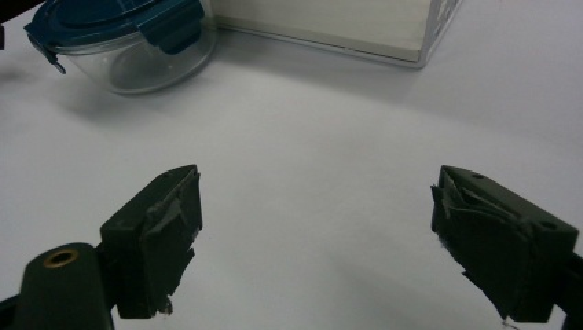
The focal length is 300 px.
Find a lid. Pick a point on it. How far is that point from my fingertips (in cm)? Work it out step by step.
Where the fingertips would meet: pixel (314, 182), depth ~ 11.2 cm
Lid: pixel (73, 24), depth ~ 22.0 cm
Forward = object depth - fingertip depth = 22.0 - 11.2 = 10.8 cm
Right of the fingertips ~ -17.0 cm
Down from the fingertips ~ -11.1 cm
Straight-line distance = sqrt(forward**2 + right**2 + down**2) = sqrt(10.8**2 + (-17.0)**2 + (-11.1)**2) = 23.0 cm
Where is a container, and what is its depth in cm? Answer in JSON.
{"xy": [127, 28], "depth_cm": 20.5}
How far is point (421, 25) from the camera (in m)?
0.226
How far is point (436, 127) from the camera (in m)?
0.194
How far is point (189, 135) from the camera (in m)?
0.227
